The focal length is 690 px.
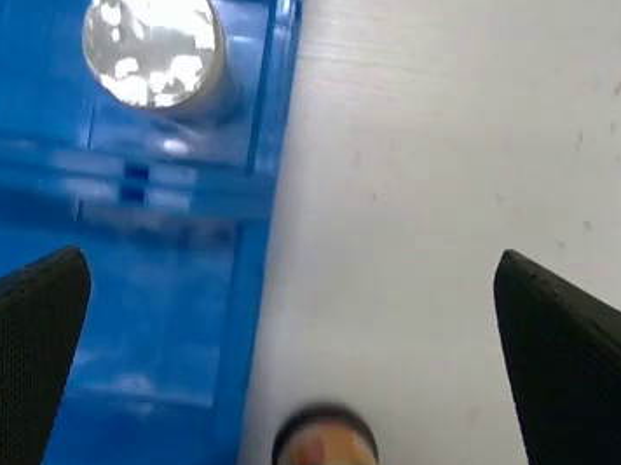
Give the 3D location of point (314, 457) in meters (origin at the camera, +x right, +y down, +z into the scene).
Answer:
(0.002, 0.116, 0.361)

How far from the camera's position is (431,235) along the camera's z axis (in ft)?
1.454

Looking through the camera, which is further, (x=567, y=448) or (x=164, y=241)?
(x=164, y=241)

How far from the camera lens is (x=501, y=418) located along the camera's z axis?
1.489 feet

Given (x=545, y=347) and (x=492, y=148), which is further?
(x=492, y=148)

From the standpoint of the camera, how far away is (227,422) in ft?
1.282

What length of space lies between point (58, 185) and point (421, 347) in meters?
0.248

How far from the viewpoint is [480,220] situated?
1.456 feet

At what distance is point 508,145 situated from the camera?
44.1 cm

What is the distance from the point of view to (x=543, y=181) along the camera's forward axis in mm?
443

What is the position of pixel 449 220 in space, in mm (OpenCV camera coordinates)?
(90, -8, 443)

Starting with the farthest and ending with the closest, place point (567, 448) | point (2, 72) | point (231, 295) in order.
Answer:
point (2, 72)
point (231, 295)
point (567, 448)

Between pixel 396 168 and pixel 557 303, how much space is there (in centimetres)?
33.2

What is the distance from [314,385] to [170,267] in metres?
0.120

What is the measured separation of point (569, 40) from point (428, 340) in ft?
0.711

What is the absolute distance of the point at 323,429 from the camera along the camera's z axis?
1.337 ft

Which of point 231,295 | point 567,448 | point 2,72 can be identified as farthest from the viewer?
point 2,72

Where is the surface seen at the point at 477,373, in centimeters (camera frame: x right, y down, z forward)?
(10.9, 9.2, 45.1)

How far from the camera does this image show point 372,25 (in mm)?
432

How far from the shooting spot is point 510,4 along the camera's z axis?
0.434 meters

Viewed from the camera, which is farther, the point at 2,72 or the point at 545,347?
the point at 2,72

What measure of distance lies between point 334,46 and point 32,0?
0.630ft

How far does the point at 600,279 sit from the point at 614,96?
0.121m
